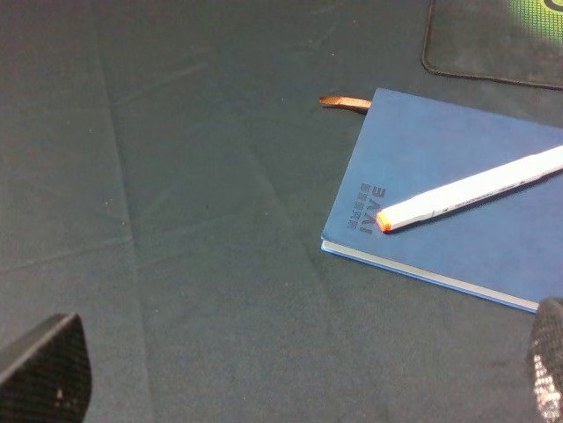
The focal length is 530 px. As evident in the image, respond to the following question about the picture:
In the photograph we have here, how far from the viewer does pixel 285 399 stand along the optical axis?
33.6 centimetres

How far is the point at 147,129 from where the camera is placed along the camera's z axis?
461 millimetres

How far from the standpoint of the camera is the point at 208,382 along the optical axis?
0.344 m

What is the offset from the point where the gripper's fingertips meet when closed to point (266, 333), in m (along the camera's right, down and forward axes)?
(-0.016, 0.050, 0.235)

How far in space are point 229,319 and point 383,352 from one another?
4.16 inches

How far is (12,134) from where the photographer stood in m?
0.463

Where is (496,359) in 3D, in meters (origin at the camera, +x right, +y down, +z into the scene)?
(0.043, 0.029, 0.109)

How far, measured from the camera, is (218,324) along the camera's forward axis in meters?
0.363

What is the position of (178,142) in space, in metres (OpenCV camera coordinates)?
(-0.091, -0.061, 0.452)

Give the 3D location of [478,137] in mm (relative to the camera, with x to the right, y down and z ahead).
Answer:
(151, -60, 421)

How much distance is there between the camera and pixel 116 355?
105 millimetres

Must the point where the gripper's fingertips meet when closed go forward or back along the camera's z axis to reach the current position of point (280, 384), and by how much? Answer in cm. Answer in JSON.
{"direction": "forward", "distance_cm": 21.7}

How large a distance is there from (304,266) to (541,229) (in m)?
0.169

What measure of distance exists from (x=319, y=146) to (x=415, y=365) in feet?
0.624

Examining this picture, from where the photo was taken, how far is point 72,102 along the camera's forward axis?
0.482 metres

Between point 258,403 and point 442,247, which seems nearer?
point 258,403

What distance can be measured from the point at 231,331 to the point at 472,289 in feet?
0.543

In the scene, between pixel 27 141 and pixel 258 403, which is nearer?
pixel 258 403

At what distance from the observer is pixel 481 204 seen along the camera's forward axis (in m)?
0.391

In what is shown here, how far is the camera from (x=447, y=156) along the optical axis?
411 millimetres

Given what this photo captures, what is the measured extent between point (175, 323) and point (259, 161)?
148 mm

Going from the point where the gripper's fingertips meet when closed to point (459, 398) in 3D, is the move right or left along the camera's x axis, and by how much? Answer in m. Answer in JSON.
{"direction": "right", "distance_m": 0.104}

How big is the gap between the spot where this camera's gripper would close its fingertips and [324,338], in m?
0.239

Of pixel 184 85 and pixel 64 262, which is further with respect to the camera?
pixel 184 85

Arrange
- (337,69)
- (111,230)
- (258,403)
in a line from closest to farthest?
1. (258,403)
2. (111,230)
3. (337,69)

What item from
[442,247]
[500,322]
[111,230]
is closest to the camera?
[500,322]

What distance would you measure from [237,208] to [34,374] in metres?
0.325
